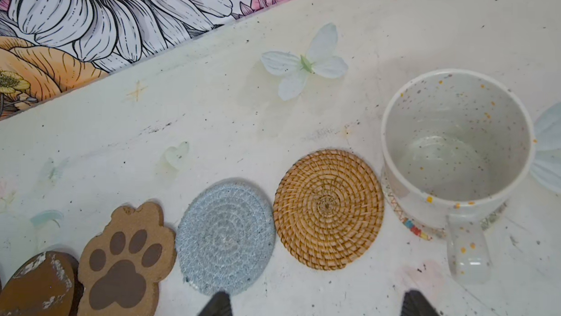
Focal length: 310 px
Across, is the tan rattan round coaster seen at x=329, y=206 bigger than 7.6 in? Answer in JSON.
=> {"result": false}
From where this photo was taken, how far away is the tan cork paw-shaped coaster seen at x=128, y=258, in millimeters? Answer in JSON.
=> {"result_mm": 319}
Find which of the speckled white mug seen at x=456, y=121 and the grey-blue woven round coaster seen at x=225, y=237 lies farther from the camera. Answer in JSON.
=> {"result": "grey-blue woven round coaster"}
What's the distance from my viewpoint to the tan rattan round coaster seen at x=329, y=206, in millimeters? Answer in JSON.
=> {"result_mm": 293}
